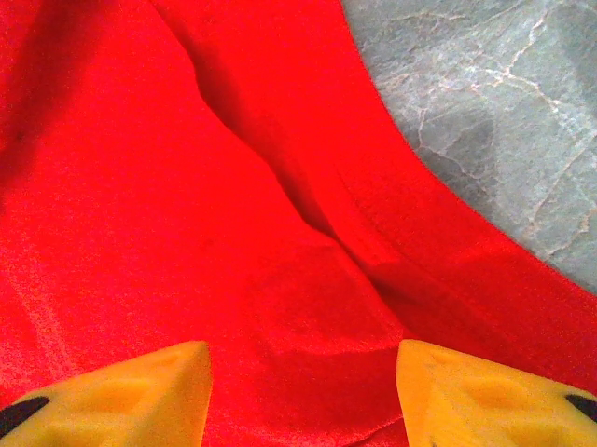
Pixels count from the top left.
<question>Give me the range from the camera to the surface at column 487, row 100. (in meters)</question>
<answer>0.089 meters</answer>
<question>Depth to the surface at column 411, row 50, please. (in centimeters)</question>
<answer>9.3 centimeters</answer>
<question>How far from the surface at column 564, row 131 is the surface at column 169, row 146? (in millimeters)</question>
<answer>106 millimeters</answer>
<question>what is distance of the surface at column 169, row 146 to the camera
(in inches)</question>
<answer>4.4 inches</answer>
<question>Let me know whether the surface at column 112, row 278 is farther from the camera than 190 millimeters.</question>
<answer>no</answer>
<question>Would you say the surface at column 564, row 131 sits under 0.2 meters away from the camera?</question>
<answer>yes</answer>
